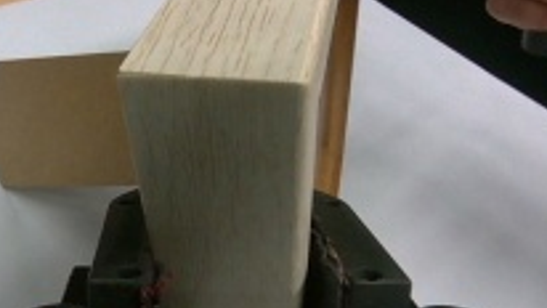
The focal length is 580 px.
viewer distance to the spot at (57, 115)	24.4 cm
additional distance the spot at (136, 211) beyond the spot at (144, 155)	2.4 cm
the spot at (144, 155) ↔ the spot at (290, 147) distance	1.8 cm
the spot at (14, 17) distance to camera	36.6 cm
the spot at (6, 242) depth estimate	24.3 cm
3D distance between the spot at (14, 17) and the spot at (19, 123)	14.9 cm
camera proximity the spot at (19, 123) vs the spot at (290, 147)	the spot at (290, 147)
